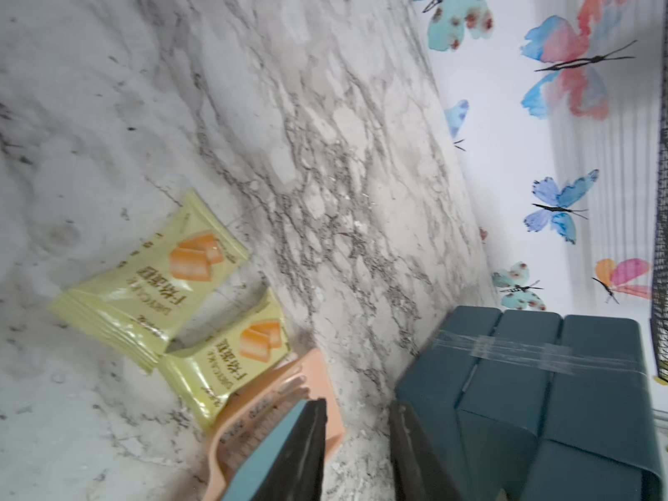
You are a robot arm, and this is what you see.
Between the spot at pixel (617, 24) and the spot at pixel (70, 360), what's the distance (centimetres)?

57.9 centimeters

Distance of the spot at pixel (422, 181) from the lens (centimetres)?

40.4 centimeters

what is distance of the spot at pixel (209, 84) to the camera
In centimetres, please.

20.0 centimeters

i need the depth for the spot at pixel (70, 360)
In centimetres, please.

14.6 centimeters

